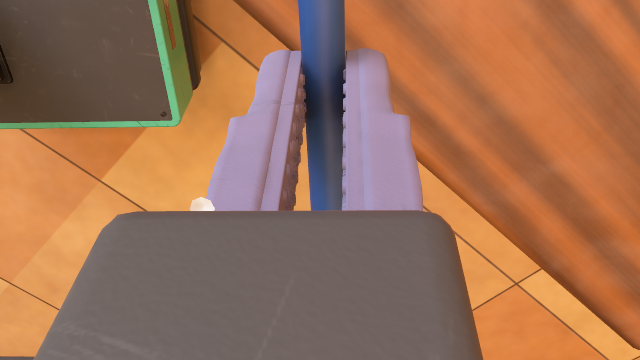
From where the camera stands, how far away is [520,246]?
50.5 cm

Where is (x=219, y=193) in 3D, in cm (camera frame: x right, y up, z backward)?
(-1.8, -0.2, -10.7)

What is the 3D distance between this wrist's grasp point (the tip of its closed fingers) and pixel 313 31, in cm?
2.2

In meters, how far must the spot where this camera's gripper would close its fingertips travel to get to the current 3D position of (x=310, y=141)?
0.019

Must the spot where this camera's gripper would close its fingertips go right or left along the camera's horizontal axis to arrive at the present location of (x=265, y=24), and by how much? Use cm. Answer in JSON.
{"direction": "left", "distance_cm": 3.9}

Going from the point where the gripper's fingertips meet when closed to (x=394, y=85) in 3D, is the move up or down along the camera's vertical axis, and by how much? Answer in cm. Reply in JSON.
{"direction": "up", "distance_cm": 3.8}

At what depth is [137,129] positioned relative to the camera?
1.294 meters

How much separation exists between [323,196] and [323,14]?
56mm

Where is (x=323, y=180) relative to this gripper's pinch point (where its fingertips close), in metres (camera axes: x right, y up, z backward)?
(-0.001, -0.029, -0.007)

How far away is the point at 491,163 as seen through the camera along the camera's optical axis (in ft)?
1.486

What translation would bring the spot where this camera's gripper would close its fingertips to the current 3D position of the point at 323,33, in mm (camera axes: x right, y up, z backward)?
(-1, 7, 20)

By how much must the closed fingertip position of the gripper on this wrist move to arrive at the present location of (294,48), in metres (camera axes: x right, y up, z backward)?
(-0.019, 0.062, -0.241)

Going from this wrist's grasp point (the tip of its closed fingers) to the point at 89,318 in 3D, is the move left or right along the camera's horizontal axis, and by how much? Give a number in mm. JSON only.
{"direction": "left", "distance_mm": 18}

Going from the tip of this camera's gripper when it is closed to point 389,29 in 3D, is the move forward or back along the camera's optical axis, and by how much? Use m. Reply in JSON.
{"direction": "forward", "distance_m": 0.228}

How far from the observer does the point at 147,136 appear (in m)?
1.304

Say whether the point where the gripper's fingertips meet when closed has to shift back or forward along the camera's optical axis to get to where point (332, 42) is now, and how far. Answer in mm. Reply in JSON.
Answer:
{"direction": "back", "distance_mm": 18}

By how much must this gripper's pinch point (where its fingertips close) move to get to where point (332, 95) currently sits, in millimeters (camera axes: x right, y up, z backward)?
(2, -7, 9)

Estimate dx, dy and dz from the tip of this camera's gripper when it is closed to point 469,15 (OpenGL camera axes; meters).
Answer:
(0.097, 0.079, -0.220)
